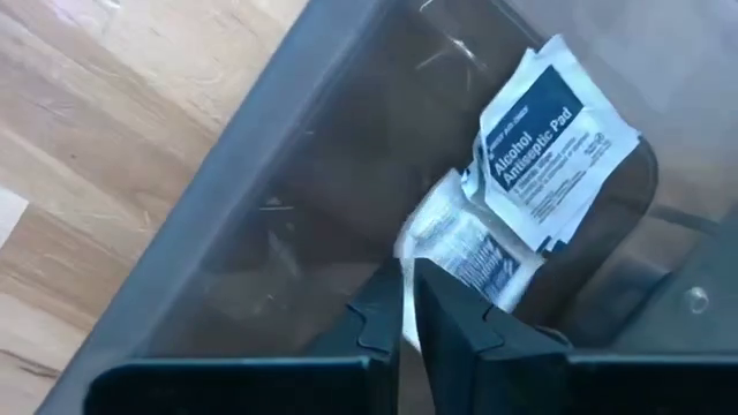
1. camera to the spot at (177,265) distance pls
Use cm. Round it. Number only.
13
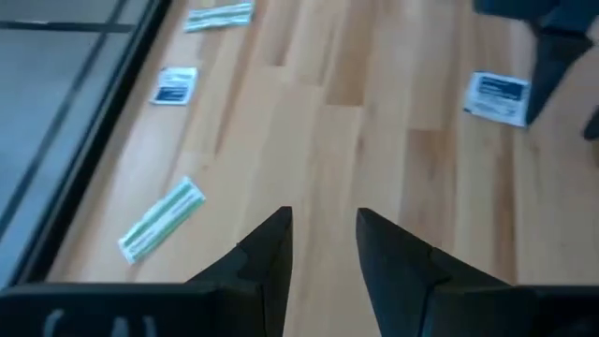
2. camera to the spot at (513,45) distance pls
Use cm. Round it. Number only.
30
